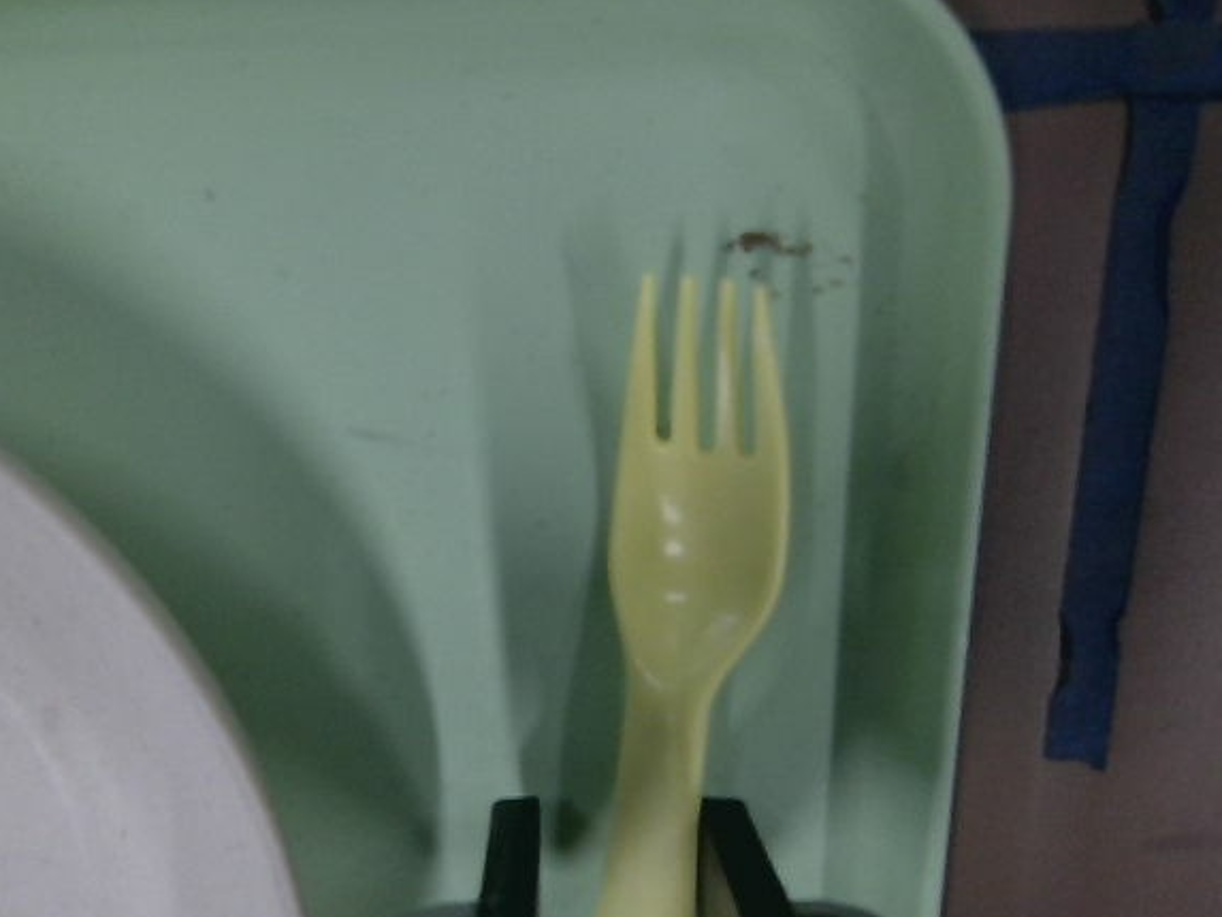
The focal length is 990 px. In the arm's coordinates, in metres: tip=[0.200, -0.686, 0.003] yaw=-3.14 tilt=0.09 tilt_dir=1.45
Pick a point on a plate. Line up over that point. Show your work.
Plate: pixel (67, 845)
Where the gripper would land: (617, 865)
Offset right in the picture ≈ -0.089 m
Offset up in the picture ≈ 0.005 m
Picture right, in the arm's axes = (cos(yaw), sin(yaw)) = (cos(-3.14), sin(-3.14)) = (-1.000, -0.002)
Picture up, in the arm's axes = (-sin(yaw), cos(yaw)) = (0.002, -1.000)
Move = offset right * picture right + offset up * picture up = -0.089 * (-1.000, -0.002) + 0.005 * (0.002, -1.000) = (0.089, -0.005) m
New position = tip + move = (0.200, -0.686) + (0.089, -0.005) = (0.289, -0.691) m
Distance to move = sqrt(0.089^2 + (-0.005)^2) = 0.089 m
Already lined up (within 0.02 m)? 0.089 >= 0.02, so no
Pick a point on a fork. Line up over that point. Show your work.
Fork: pixel (702, 510)
Where the gripper would land: (617, 865)
Offset right in the picture ≈ 0.013 m
Offset up in the picture ≈ 0.059 m
Picture right, in the arm's axes = (cos(yaw), sin(yaw)) = (cos(-3.14), sin(-3.14)) = (-1.000, -0.002)
Picture up, in the arm's axes = (-sin(yaw), cos(yaw)) = (0.002, -1.000)
Move = offset right * picture right + offset up * picture up = 0.013 * (-1.000, -0.002) + 0.059 * (0.002, -1.000) = (-0.013, -0.059) m
New position = tip + move = (0.200, -0.686) + (-0.013, -0.059) = (0.187, -0.745) m
Distance to move = sqrt((-0.013)^2 + (-0.059)^2) = 0.060 m
Already lined up (within 0.02 m)? 0.060 >= 0.02, so no
